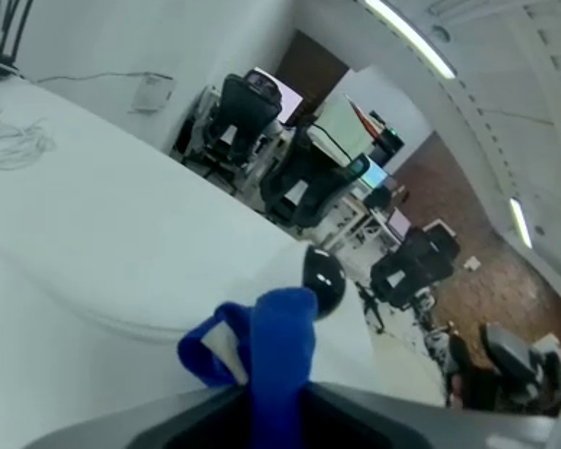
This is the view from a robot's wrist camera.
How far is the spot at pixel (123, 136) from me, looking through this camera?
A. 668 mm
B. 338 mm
B.
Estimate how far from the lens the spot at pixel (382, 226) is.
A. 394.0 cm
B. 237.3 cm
B.
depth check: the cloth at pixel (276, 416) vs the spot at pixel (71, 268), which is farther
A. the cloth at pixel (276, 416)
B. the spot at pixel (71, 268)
B.
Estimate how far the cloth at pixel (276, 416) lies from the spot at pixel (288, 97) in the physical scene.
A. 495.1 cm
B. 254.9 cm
B.
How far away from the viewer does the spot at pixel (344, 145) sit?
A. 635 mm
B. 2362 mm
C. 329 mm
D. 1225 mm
D.
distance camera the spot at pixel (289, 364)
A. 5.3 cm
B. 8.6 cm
B.
